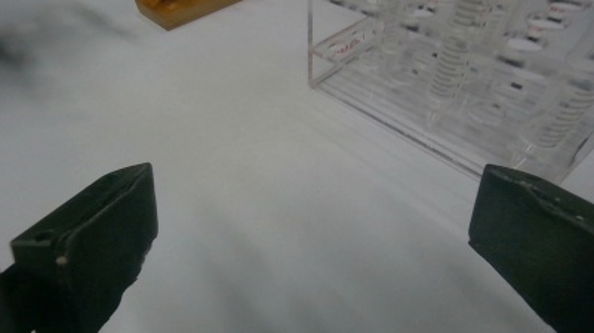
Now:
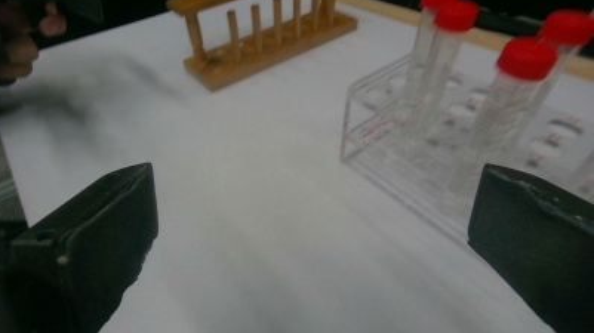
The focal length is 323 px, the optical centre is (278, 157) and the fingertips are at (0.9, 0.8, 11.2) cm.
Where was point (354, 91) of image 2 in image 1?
out of view
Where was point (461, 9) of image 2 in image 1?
out of view
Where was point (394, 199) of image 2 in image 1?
[373, 119]
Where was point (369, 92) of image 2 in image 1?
out of view
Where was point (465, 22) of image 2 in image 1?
out of view
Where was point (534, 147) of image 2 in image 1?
[534, 22]
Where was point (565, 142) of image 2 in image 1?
[570, 17]
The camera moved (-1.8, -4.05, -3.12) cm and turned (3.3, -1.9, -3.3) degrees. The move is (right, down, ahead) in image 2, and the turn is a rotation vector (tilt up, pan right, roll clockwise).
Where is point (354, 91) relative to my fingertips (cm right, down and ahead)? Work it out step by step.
Match in image 1: out of view, so can't triangulate
Depth by eye ≈ 22.3 cm
Right of the camera = (x - centre x) · depth / focal length = (354 - 278) · 22.3 / 323 = 5.2 cm
Down from the camera = (y - centre y) · depth / focal length = (91 - 157) · 22.3 / 323 = -4.6 cm
Offset = (right, down, depth) - fingertips = (5.2, -4.6, 22.3) - (0.9, 0.8, 11.2) = (4.3, -5.4, 11.1) cm
If I closed now, would that point be between the fingertips? no
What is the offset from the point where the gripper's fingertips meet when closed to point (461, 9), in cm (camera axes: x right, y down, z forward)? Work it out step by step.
Match in image 1: out of view, so can't triangulate
Depth by eye ≈ 17.7 cm
Right of the camera = (x - centre x) · depth / focal length = (461 - 278) · 17.7 / 323 = 10.0 cm
Down from the camera = (y - centre y) · depth / focal length = (9 - 157) · 17.7 / 323 = -8.1 cm
Offset = (right, down, depth) - fingertips = (10.0, -8.1, 17.7) - (0.9, 0.8, 11.2) = (9.1, -8.9, 6.5) cm
If I closed now, would that point be between the fingertips? no
